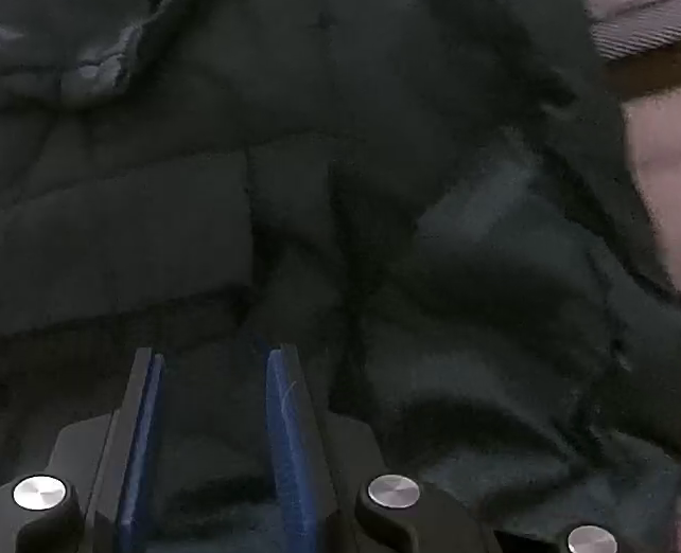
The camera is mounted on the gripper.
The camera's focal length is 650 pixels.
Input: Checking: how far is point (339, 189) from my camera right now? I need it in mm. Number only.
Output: 181
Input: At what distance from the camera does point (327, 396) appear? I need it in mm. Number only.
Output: 179
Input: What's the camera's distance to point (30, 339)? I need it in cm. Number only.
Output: 20.7
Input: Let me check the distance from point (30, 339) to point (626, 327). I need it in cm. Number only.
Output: 18.5
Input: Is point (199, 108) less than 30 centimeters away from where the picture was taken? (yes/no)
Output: yes
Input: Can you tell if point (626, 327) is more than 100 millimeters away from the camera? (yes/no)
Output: yes
